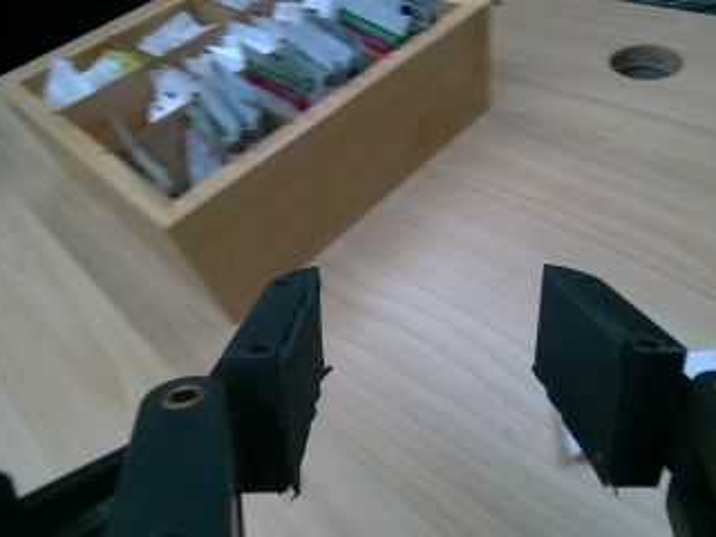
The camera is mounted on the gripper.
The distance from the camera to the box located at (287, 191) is 24.3 cm.
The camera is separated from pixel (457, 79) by 29.8 cm.
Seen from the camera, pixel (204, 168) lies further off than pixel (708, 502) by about 19.6 cm.
